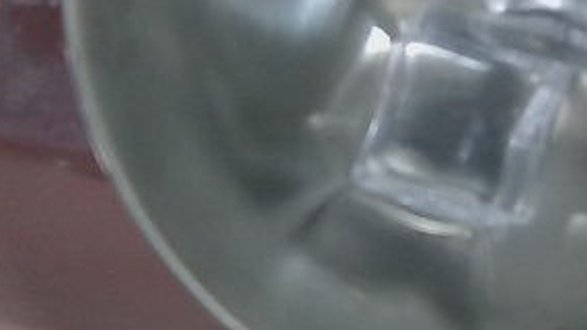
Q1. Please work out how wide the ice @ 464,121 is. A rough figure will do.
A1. 2 cm.

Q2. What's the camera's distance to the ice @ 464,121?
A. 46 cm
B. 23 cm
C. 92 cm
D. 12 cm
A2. D. 12 cm

